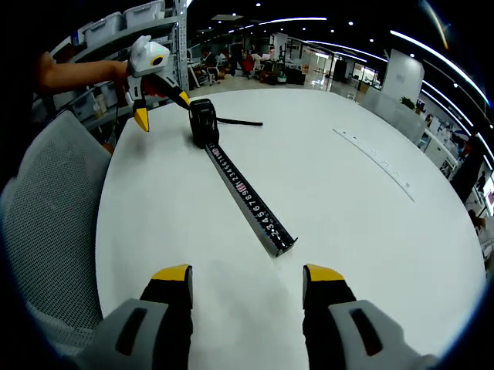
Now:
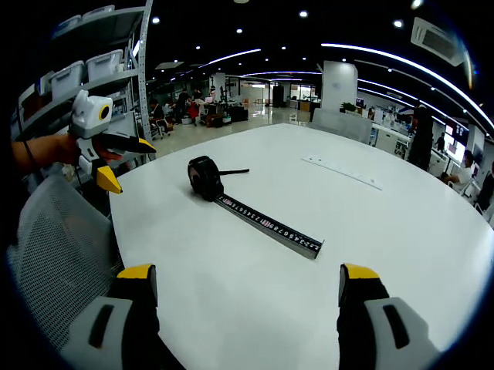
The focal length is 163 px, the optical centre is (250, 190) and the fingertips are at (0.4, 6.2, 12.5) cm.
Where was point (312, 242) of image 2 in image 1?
[283, 234]
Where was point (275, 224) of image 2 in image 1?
[249, 192]
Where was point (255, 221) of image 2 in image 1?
[231, 181]
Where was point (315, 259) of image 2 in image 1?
[276, 258]
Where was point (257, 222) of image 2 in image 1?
[232, 183]
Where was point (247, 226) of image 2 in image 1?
[222, 183]
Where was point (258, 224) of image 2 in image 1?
[232, 186]
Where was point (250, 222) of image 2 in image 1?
[225, 180]
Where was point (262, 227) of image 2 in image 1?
[234, 191]
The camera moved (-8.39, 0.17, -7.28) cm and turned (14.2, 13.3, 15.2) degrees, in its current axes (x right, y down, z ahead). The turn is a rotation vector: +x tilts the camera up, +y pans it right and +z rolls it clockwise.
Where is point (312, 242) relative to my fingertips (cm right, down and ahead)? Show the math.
Match in image 1: (283, 234)
Lens distortion: too large to triangulate
Estimated depth ≈ 23.4 cm
Right of the camera ≈ 9.8 cm
Down from the camera ≈ 8.2 cm
Offset = (right, down, depth) - fingertips = (9.8, 8.2, 23.4) - (0.4, 6.2, 12.5) = (9.4, 2.0, 10.9) cm
Is that point where the fingertips would close? no
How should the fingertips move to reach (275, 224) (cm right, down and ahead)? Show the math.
Match in image 1: (249, 192)
Lens distortion: small
With the camera's turn undone = (249, 192) rotated by (-14.2, -13.3, -15.2) degrees = (216, 239)
Shift in x = 216 - 275 = -59 px
Pixels from centre = 216 - 250 = -34 px
Depth = (focal length · move right - pixels from centre · move ahead) / shift = (163 · (-8.39) - (-34) · (-7.28)) / (-59) = (-1367.57 - 247.52) / (-59) = -1615.09 / (-59) = 27.4 cm
Right of the camera ≈ 4.2 cm
Down from the camera ≈ 6.0 cm
Offset = (right, down, depth) - fingertips = (4.2, 6.0, 27.4) - (0.4, 6.2, 12.5) = (3.8, -0.2, 14.9) cm
Is that point where the fingertips would close? no
